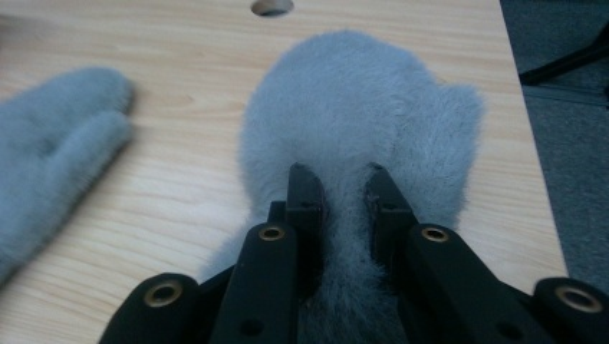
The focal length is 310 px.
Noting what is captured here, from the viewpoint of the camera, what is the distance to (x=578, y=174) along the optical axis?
0.953 m

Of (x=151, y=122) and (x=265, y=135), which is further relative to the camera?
(x=151, y=122)

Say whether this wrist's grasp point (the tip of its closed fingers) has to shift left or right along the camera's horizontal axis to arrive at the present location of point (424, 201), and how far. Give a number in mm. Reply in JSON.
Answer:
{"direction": "right", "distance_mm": 32}

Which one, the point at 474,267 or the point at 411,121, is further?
the point at 411,121

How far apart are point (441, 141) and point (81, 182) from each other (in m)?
0.219

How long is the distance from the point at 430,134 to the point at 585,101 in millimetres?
1424

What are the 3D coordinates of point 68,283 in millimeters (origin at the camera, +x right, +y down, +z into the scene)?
(-140, 66, 184)

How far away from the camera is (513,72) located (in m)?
0.276

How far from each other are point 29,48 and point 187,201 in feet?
0.932

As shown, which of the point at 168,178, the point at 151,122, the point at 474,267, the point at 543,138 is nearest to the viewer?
the point at 474,267

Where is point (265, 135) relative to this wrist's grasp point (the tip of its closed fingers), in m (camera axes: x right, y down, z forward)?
(-0.024, -0.023, 0.012)

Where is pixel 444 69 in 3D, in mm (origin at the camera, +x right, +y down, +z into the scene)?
(129, -94, 282)

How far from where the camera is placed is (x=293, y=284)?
57 mm

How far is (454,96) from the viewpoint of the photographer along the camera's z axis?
0.432 feet

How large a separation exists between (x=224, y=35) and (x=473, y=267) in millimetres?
336

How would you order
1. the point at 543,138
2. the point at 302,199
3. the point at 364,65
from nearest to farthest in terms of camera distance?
the point at 302,199 → the point at 364,65 → the point at 543,138

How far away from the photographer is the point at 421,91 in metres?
0.134

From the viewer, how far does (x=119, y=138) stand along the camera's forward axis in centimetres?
22.7

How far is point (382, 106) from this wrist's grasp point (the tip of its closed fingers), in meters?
0.044

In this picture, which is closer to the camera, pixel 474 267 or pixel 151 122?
pixel 474 267

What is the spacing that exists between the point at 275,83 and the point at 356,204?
0.249ft

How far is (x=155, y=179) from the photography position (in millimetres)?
224

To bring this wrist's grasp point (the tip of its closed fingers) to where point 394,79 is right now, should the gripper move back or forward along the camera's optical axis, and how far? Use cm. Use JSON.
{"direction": "forward", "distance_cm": 2.2}

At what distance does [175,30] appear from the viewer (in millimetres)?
338

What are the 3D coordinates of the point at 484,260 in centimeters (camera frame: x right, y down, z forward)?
(10.7, 5.1, 18.2)

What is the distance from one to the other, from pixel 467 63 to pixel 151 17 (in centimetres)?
34.2

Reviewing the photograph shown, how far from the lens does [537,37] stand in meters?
1.325
